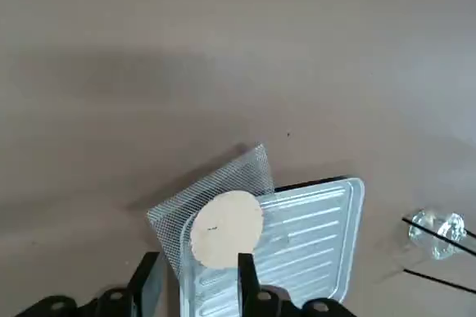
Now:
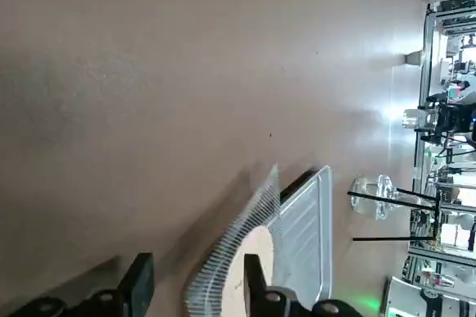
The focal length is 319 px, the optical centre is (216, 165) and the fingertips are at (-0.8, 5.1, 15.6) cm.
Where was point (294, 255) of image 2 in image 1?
[298, 244]
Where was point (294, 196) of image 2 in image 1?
[305, 191]
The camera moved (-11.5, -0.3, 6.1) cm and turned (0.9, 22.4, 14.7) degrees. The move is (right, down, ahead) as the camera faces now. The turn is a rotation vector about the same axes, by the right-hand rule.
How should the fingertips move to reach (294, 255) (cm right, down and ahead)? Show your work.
Same point in image 1: (298, 244)
Lens distortion: small
Without the rotation = (298, 244) rotated by (-0.9, -22.4, -14.7) degrees = (190, 240)
Parallax in x = 190 - 294 = -104 px
Pixels from centre = 190 - 216 = -26 px
Depth = (focal length × move right - pixels from centre × move ahead) / parallax = (319 × (-11.5) - (-26) × 6.1) / (-104) = (-3668.5 - (-158.6)) / (-104) = -3509.9 / (-104) = 33.7 cm
Right of the camera = (x - centre x) × depth / focal length = (294 - 216) × 33.7 / 319 = 8.2 cm
Down from the camera = (y - centre y) × depth / focal length = (255 - 165) × 33.7 / 319 = 9.5 cm
From the fingertips = (right, down, depth) - fingertips = (8.2, 9.5, 33.7) - (-0.8, 5.1, 15.6) = (9.0, 4.4, 18.1) cm
Between the fingers? no
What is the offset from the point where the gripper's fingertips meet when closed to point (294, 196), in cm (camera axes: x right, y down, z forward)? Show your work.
Same point in image 1: (305, 191)
Lens distortion: small
Without the rotation = (305, 191) rotated by (-0.9, -22.4, -14.7) degrees = (183, 188)
Parallax in x = 183 - 294 = -111 px
Pixels from centre = 183 - 216 = -33 px
Depth = (focal length × move right - pixels from centre × move ahead) / parallax = (319 × (-11.5) - (-33) × 6.1) / (-111) = (-3668.5 - (-201.3)) / (-111) = -3467.2 / (-111) = 31.2 cm
Right of the camera = (x - centre x) × depth / focal length = (294 - 216) × 31.2 / 319 = 7.6 cm
Down from the camera = (y - centre y) × depth / focal length = (196 - 165) × 31.2 / 319 = 3.0 cm
From the fingertips = (right, down, depth) - fingertips = (7.6, 3.0, 31.2) - (-0.8, 5.1, 15.6) = (8.4, -2.1, 15.6) cm
Between the fingers? no
